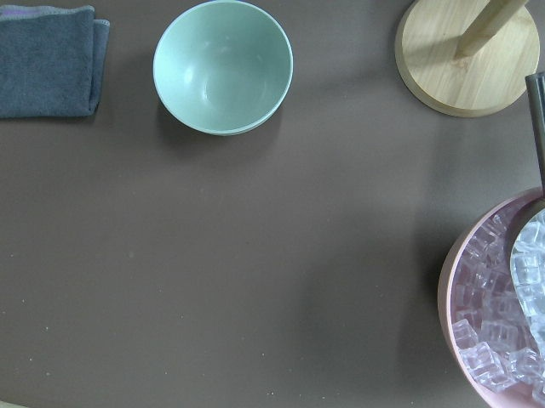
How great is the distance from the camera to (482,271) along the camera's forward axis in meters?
0.354

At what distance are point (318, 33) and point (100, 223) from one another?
1.032 ft

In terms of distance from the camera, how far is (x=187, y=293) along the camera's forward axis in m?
0.409

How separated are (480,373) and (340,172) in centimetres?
22.1

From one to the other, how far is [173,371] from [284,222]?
19.0 cm

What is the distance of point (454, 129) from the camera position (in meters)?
0.416

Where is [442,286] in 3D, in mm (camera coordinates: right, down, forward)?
(141, 70, 328)

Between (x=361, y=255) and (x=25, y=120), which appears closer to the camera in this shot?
(x=361, y=255)

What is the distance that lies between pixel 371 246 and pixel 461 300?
97 mm

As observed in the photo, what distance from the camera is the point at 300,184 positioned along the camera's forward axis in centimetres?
41.6

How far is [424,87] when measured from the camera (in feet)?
1.345

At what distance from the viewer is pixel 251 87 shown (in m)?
0.420

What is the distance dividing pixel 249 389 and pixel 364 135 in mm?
287

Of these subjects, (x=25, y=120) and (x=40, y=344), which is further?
(x=25, y=120)

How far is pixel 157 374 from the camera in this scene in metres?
0.402

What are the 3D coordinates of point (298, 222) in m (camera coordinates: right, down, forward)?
(0.026, 0.021, 0.412)

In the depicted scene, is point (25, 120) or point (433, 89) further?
point (25, 120)

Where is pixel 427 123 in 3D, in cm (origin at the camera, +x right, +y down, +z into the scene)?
(16.4, -8.4, 41.7)

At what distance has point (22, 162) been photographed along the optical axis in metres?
0.432

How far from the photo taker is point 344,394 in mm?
392

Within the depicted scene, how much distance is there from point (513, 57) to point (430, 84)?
0.301 feet
